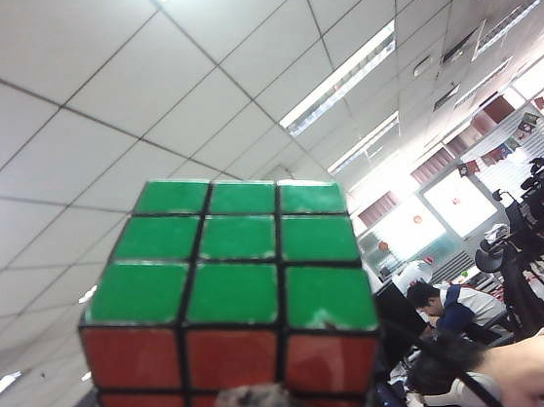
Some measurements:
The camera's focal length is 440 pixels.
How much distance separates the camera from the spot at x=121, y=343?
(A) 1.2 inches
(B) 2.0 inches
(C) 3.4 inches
(C)
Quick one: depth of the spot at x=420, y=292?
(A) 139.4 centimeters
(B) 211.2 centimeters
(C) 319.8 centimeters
(C)
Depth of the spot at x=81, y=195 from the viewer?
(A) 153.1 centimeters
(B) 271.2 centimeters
(B)
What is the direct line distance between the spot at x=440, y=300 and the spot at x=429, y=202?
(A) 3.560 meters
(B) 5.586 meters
(A)
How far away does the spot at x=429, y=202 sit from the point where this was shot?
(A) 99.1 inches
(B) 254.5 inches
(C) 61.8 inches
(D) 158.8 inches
(B)
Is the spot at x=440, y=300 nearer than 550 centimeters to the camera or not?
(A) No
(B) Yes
(B)
